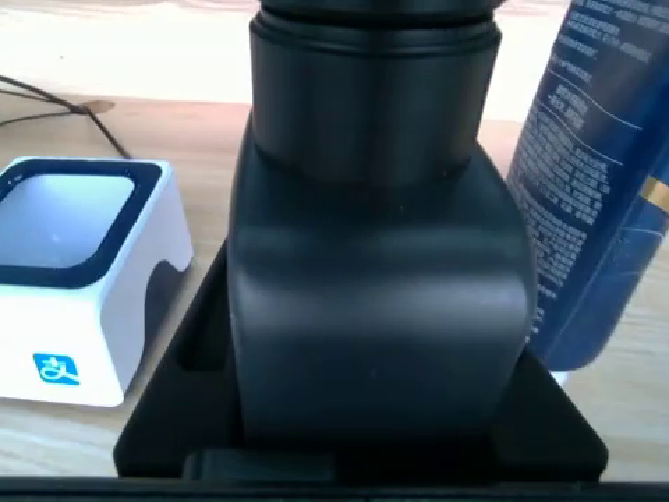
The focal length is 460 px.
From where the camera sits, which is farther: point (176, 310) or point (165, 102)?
point (165, 102)

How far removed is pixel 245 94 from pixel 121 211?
0.330m

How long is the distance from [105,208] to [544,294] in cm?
19.4

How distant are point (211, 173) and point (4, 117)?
0.275 meters

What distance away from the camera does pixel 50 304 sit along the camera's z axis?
0.167 m

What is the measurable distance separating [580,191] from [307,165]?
4.41 inches

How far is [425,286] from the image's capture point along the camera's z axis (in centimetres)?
5.8

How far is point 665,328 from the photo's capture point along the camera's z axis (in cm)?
24.0

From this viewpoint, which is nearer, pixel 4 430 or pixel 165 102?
pixel 4 430

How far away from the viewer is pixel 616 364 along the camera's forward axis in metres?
0.223

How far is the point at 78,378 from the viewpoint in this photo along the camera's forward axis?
0.180 m

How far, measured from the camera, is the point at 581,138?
143 millimetres

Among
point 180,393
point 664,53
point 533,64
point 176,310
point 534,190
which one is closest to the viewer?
point 180,393

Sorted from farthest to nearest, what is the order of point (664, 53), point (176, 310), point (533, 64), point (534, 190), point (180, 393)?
point (533, 64), point (176, 310), point (534, 190), point (664, 53), point (180, 393)

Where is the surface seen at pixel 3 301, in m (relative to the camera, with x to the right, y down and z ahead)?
(-0.127, 0.020, 0.167)

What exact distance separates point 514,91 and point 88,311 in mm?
439

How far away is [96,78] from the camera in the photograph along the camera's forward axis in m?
0.515

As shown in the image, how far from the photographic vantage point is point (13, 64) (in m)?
0.517

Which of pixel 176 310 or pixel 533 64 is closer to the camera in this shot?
pixel 176 310

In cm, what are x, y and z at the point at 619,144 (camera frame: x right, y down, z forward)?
(7.9, -3.0, 13.2)

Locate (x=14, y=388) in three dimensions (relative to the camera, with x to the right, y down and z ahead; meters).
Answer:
(-0.136, 0.059, 0.185)

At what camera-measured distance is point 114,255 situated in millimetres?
185

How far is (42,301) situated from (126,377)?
0.047 meters
